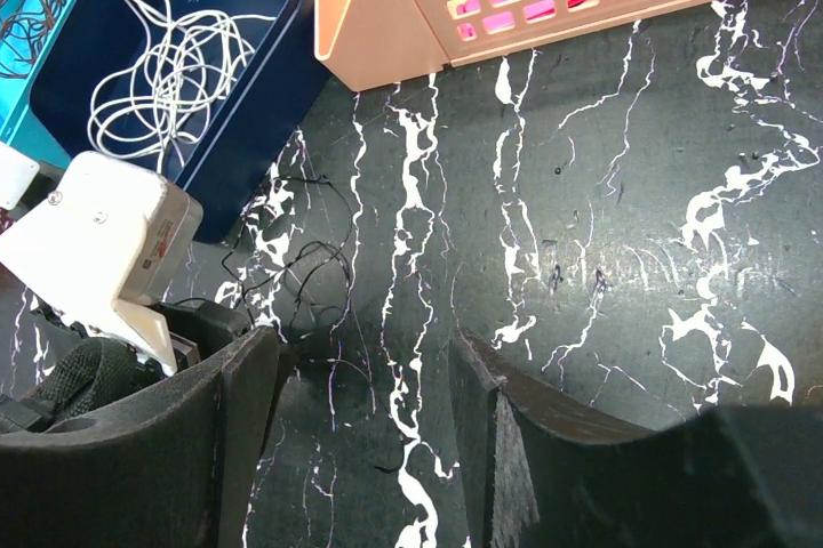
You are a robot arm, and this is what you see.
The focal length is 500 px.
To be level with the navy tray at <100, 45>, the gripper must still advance 30.7 centimetres.
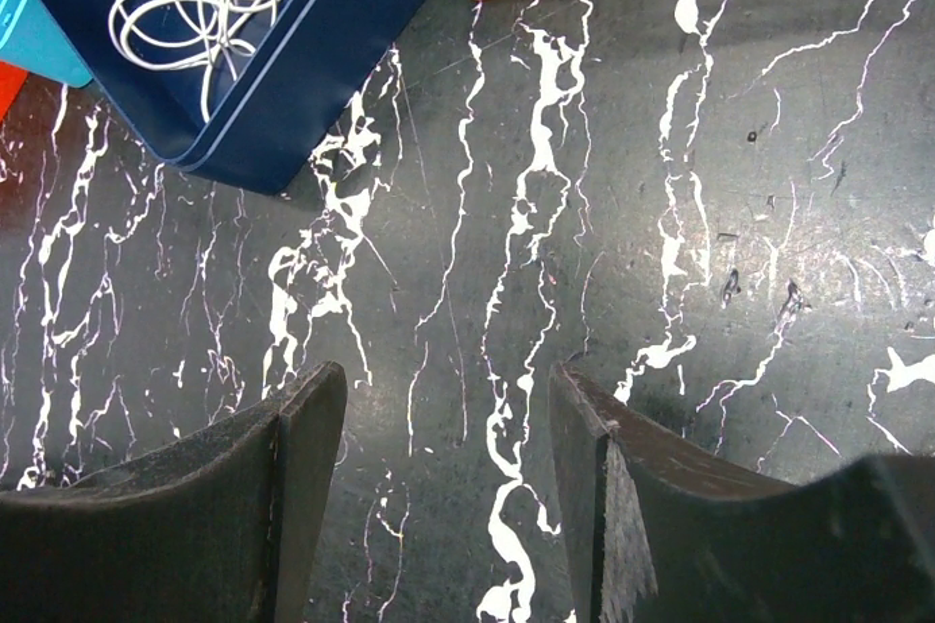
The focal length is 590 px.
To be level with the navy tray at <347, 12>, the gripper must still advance 18.4 centimetres.
